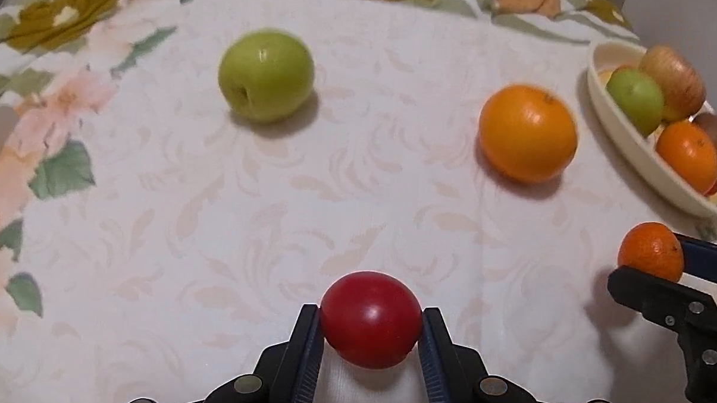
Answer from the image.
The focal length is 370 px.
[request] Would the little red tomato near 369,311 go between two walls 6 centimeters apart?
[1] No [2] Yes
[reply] 2
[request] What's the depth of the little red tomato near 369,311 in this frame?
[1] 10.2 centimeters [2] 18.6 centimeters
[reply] 1
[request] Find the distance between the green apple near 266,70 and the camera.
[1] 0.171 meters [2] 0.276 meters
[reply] 1
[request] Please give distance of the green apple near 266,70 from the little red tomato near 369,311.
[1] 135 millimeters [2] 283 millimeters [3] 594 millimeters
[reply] 1
